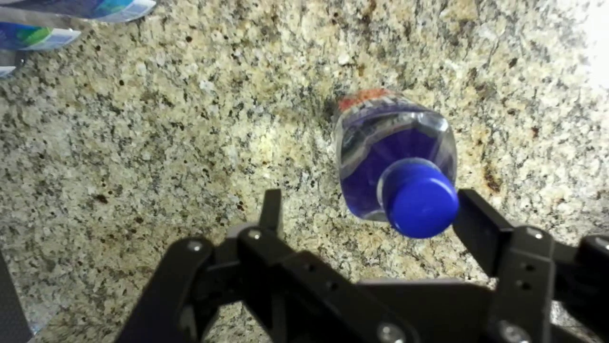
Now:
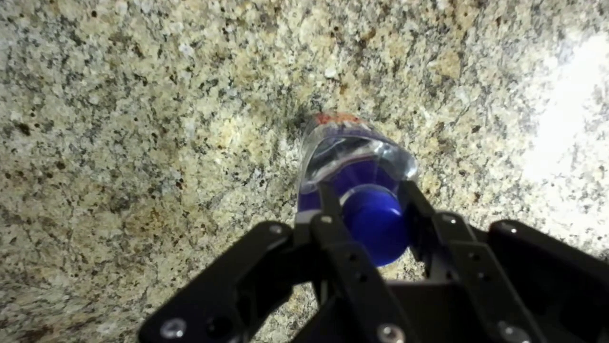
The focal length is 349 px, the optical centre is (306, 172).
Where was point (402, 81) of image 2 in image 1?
[419, 42]
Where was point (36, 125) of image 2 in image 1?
[109, 192]
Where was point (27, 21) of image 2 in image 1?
[73, 108]
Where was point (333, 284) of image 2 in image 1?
on the gripper
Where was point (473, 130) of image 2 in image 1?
[510, 65]
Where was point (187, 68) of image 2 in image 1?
[213, 102]
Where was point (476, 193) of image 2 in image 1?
[534, 128]
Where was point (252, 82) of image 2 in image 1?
[274, 93]
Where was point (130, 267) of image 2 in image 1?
hidden
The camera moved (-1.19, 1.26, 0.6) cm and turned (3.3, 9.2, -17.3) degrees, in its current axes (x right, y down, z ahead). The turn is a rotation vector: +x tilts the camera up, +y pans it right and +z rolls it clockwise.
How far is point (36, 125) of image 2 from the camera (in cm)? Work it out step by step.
In image 1: (109, 192)
Lens distortion: small
Corrected for the turn = (109, 192) rotated by (-3.3, -9.2, 17.3) degrees = (28, 140)
Disparity in y = 140 - 125 = 15 px
Pixels from centre = 140 - 172 = -32 px
Depth = (focal length · move down - pixels from centre · move ahead) / disparity = (349 · 1.26 - (-32) · 0.6) / 15 = (439.74 - (-19.2)) / 15 = 458.94 / 15 = 30.6 cm
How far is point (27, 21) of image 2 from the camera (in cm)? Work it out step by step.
In image 1: (73, 108)
Lens distortion: small
Corrected for the turn = (73, 108) rotated by (-3.3, -9.2, 17.3) degrees = (19, 39)
Disparity in y = 39 - 21 = 18 px
Pixels from centre = 39 - 172 = -133 px
Depth = (focal length · move down - pixels from centre · move ahead) / disparity = (349 · 1.26 - (-133) · 0.6) / 18 = (439.74 - (-79.8)) / 18 = 519.54 / 18 = 28.9 cm
